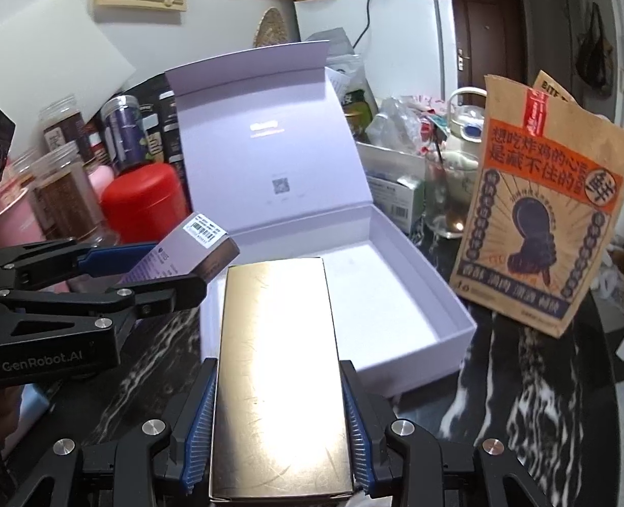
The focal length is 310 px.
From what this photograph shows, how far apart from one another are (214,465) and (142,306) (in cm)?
7.9

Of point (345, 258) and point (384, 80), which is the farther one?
point (384, 80)

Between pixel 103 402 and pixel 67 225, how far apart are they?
195mm

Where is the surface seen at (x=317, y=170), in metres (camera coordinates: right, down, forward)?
(0.009, -0.106, 0.391)

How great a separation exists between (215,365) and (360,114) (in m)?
0.588

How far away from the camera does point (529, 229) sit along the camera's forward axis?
0.802 feet

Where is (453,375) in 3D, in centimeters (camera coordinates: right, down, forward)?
(13.4, 10.9, 25.4)

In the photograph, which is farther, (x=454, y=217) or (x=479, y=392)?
(x=454, y=217)

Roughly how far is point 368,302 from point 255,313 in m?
0.232

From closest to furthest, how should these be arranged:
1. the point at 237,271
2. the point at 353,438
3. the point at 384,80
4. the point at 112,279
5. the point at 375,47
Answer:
the point at 353,438
the point at 237,271
the point at 112,279
the point at 375,47
the point at 384,80

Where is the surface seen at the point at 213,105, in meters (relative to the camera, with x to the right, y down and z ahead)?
(-0.131, -0.209, 0.385)

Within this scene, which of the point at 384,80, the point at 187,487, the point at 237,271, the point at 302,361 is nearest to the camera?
the point at 187,487

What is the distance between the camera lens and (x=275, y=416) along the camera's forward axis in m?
0.090

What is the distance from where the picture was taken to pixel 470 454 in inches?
2.57

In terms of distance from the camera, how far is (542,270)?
9.81 inches

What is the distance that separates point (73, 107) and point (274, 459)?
441 millimetres

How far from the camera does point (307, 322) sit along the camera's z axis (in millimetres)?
116

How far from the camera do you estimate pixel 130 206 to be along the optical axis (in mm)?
299

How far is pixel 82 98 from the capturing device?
33.9 cm

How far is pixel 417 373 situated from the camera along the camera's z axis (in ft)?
0.774

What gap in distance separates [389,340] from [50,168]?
1.264 feet

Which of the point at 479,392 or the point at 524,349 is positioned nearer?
the point at 479,392

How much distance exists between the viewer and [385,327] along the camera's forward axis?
12.04 inches
